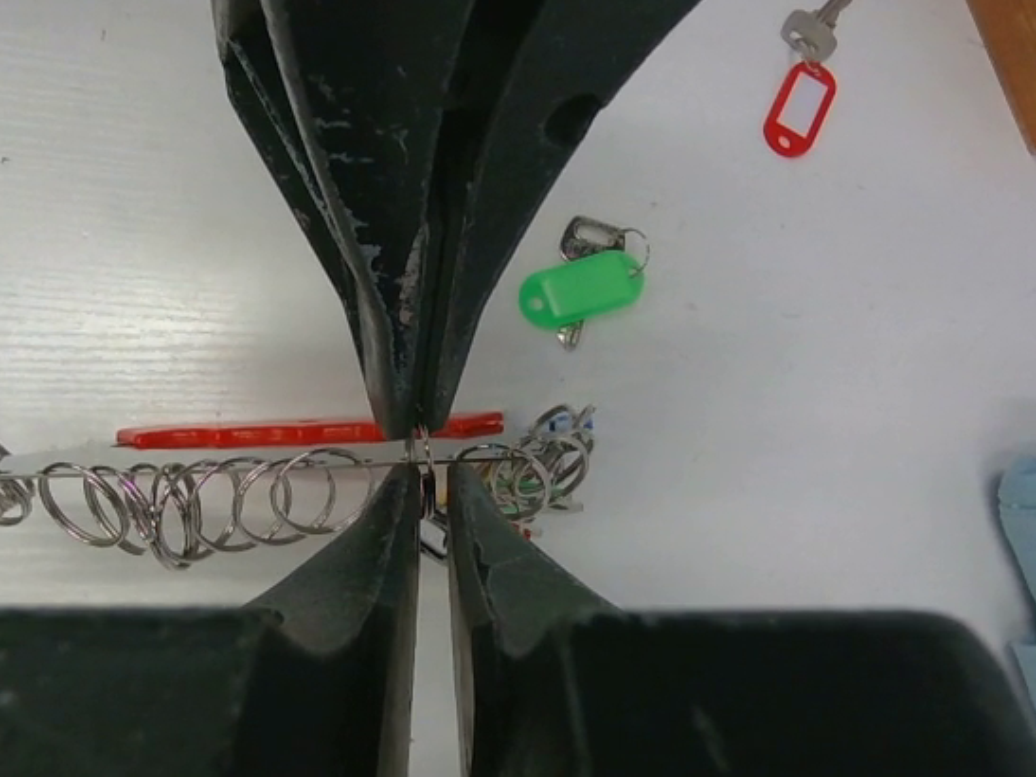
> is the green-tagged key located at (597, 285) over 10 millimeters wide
yes
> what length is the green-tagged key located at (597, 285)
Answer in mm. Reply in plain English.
Probably 49 millimeters.
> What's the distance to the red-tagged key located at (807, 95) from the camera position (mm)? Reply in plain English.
About 315 millimeters.
